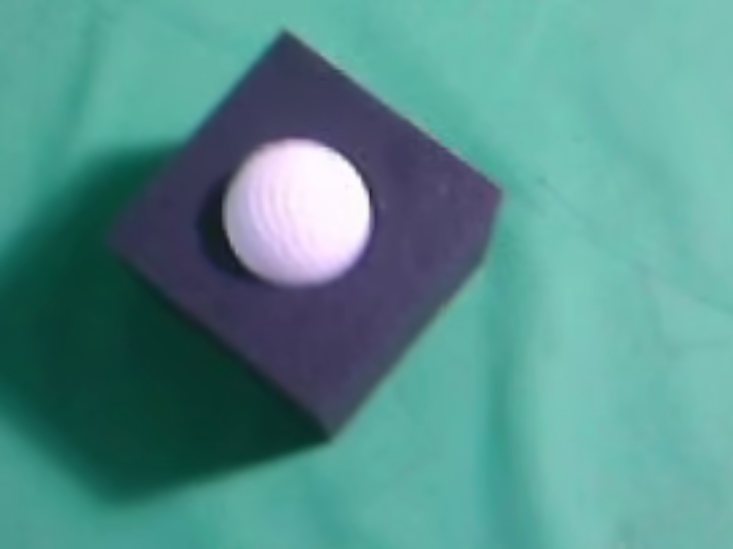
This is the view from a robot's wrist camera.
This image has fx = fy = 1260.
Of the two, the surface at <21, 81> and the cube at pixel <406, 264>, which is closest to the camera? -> The cube at pixel <406, 264>.
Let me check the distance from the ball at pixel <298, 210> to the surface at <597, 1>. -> 0.172 m.
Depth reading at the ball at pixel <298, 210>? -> 0.343 m.
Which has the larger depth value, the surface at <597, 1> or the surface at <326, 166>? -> The surface at <597, 1>.
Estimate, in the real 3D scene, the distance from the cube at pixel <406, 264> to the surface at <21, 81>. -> 0.189 m.
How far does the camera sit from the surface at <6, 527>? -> 0.421 m.
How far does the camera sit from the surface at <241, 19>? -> 0.464 m.
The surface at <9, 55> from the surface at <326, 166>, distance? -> 0.176 m.
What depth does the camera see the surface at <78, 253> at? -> 0.445 m.
